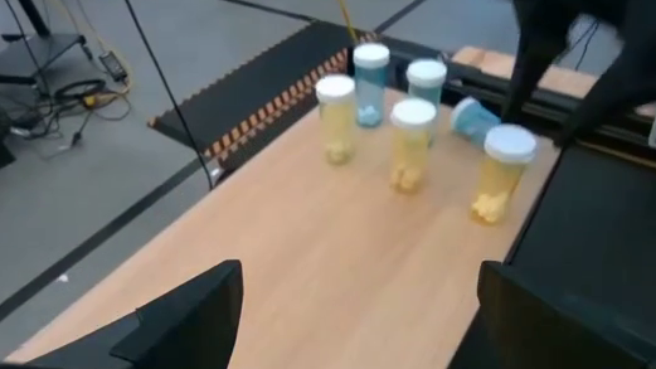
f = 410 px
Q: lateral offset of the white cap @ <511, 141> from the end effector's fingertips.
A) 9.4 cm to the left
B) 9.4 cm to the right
B) 9.4 cm to the right

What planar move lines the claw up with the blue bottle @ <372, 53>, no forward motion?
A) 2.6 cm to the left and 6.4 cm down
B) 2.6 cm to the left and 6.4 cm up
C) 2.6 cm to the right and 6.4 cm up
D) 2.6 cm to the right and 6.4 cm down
C) 2.6 cm to the right and 6.4 cm up

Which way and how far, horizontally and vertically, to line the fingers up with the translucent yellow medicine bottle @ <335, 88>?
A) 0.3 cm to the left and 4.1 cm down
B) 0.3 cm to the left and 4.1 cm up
B) 0.3 cm to the left and 4.1 cm up

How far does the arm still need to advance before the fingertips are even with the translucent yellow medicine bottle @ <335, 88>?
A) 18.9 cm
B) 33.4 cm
A) 18.9 cm

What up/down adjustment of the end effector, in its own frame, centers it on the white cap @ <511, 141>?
1.6 cm up

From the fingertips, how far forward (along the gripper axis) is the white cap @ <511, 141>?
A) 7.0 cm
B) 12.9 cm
B) 12.9 cm

